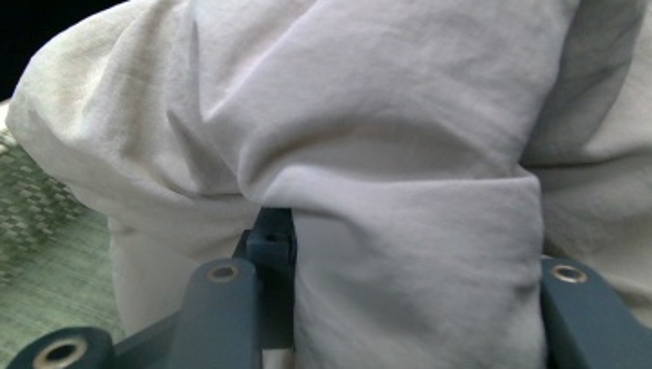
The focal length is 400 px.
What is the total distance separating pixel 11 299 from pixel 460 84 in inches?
16.57

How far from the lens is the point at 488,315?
0.061 meters

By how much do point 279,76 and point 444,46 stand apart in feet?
0.097

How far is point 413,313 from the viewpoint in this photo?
0.201ft

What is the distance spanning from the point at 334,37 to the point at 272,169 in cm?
2.6

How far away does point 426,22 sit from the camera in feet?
0.220

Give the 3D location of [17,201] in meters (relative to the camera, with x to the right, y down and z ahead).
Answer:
(-0.269, 0.015, 0.348)

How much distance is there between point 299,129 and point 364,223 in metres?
0.021

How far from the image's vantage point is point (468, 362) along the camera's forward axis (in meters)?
0.061

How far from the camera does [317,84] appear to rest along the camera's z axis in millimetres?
69

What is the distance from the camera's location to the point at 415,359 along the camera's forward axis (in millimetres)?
62

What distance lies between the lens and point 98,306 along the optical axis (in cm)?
33.7

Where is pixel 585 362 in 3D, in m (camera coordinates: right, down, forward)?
(0.036, 0.025, 0.053)

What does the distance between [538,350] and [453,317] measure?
0.65 inches

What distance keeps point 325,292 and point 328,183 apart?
19 mm

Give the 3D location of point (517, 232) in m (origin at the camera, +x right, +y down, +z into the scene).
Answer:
(0.031, 0.008, 0.063)

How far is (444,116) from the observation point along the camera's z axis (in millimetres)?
64

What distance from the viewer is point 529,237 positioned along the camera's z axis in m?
0.064
